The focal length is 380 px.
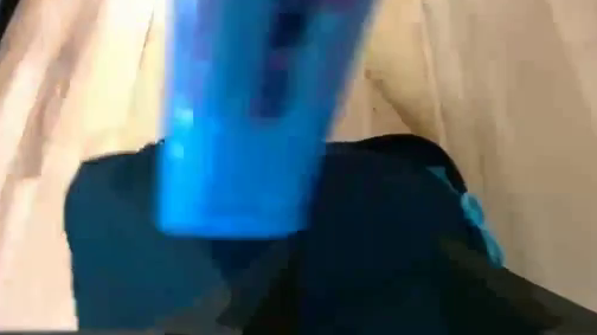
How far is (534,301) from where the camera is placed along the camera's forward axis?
0.207ft

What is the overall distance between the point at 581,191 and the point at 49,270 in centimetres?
39.6

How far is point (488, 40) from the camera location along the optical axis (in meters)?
0.279

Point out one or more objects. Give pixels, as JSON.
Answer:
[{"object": "box", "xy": [254, 84]}]

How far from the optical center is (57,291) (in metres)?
0.315

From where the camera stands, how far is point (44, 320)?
0.307 m

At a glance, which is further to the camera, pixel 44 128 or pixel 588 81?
pixel 44 128

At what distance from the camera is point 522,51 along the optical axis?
265 millimetres

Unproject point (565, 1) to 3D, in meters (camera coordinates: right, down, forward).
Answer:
(0.198, -0.123, 0.271)

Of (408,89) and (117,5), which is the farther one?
(117,5)

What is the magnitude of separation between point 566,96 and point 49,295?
0.411 meters

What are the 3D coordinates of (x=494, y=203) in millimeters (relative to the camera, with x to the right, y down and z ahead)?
(121, 22, 226)

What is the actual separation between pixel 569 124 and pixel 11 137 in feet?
1.682

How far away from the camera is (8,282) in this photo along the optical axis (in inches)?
13.27

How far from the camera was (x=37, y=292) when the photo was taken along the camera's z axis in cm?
32.1

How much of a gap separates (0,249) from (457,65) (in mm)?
418

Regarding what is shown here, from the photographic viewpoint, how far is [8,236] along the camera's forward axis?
14.25 inches

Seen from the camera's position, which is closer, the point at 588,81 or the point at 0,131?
the point at 588,81
